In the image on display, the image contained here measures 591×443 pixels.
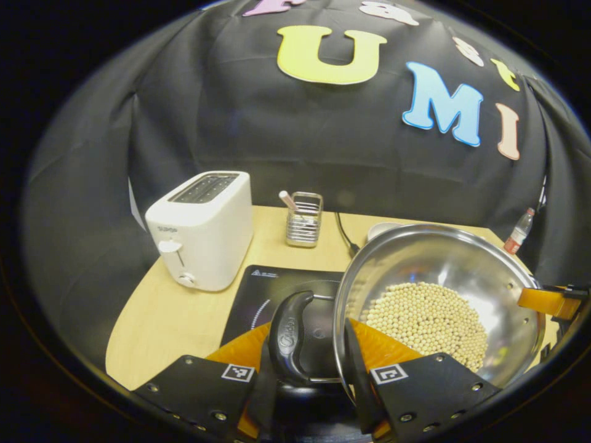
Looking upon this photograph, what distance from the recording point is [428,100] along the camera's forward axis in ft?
1.349

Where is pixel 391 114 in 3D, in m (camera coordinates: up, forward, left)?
(0.380, 0.469, -0.284)

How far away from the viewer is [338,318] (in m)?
0.118

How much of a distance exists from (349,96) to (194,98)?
486 millimetres

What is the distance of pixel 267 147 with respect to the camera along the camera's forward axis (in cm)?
56.4

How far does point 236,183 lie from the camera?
1.192 ft

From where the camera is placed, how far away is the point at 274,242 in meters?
0.487

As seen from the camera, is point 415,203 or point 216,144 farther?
point 415,203

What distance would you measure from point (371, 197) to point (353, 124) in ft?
0.951

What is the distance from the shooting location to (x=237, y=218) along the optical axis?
0.362m

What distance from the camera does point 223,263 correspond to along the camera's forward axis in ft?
1.013

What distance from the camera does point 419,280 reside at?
8.48 inches

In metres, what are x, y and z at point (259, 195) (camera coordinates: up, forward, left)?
(0.100, 0.665, 0.125)

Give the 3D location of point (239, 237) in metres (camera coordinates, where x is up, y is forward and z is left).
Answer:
(-0.034, 0.377, 0.112)

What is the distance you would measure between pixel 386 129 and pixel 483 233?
0.703m

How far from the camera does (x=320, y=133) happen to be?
1.741 feet

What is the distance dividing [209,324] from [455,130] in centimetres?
93.0

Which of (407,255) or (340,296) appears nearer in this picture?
(340,296)

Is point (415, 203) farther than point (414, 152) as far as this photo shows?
Yes

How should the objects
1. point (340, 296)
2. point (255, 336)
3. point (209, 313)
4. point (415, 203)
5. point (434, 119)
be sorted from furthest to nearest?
point (415, 203)
point (434, 119)
point (209, 313)
point (340, 296)
point (255, 336)

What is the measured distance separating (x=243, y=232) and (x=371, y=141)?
18.82 inches

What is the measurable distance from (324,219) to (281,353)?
0.542m

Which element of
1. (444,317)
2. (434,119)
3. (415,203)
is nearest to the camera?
(444,317)
